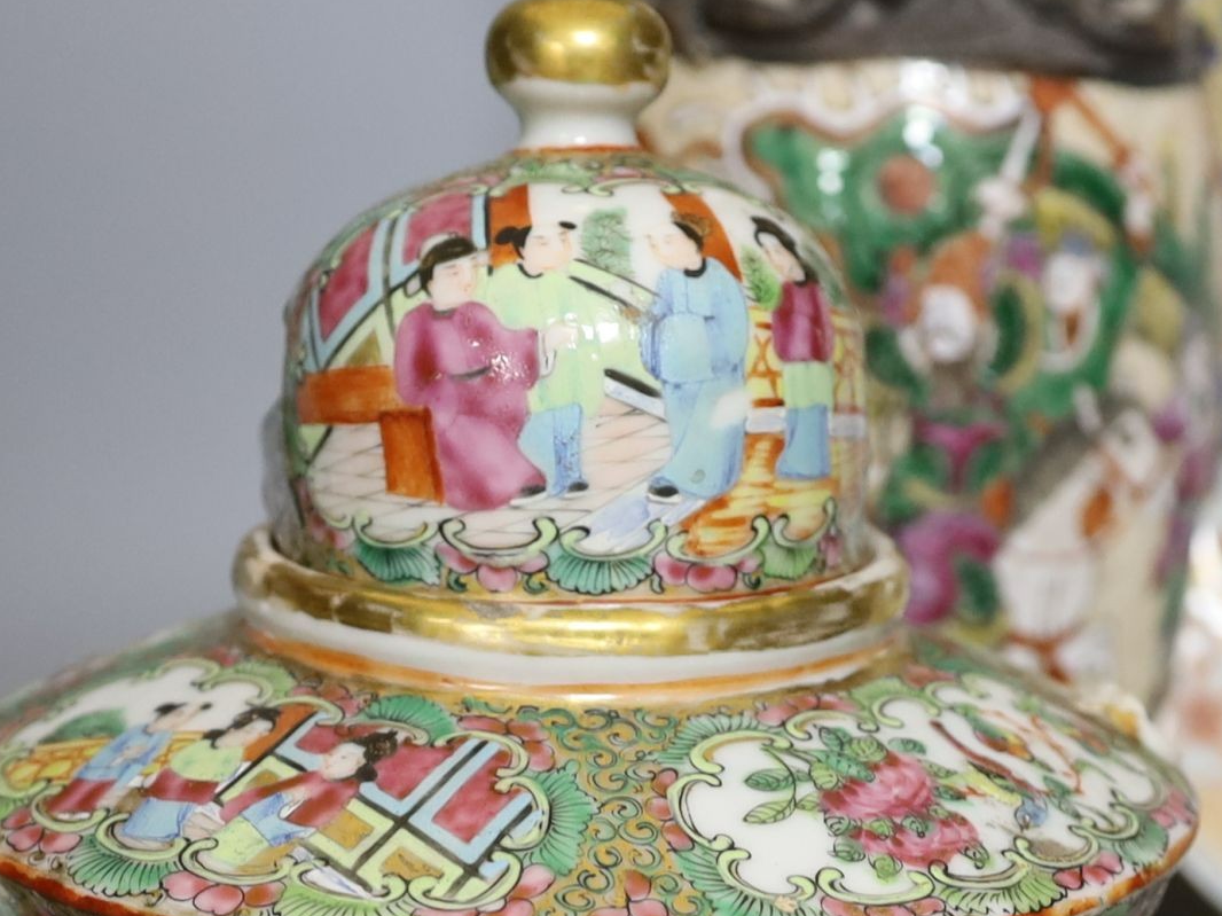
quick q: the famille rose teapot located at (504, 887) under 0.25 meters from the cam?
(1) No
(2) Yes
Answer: (1) No
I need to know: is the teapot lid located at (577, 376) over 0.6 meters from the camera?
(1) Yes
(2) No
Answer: (2) No
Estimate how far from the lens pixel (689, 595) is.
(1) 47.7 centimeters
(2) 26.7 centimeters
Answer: (1) 47.7 centimeters
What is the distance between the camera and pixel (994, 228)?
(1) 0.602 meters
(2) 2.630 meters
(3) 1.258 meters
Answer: (1) 0.602 meters
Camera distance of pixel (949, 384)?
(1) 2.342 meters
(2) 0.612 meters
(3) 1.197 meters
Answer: (2) 0.612 meters
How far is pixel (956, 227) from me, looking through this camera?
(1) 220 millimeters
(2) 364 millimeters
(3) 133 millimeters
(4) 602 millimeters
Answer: (4) 602 millimeters
